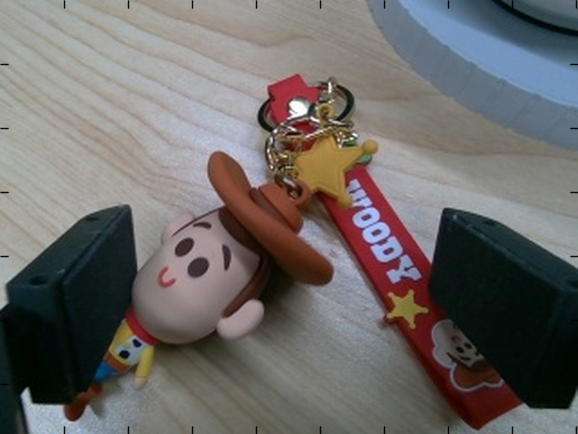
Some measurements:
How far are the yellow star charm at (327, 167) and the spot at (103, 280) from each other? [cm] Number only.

6.8

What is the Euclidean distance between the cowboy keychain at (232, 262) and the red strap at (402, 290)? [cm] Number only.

4.5

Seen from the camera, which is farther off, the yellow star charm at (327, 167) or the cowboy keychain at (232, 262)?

yellow star charm

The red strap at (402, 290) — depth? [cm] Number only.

10.4

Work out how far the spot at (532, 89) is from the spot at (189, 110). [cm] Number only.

10.6

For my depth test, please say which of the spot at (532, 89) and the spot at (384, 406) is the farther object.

spot at (532, 89)

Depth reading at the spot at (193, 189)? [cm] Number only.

12.0

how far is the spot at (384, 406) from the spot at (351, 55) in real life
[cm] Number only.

11.5

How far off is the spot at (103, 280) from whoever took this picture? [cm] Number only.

7.1

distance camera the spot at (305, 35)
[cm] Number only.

14.9

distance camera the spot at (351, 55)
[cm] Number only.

14.5

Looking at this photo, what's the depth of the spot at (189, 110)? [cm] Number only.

13.3

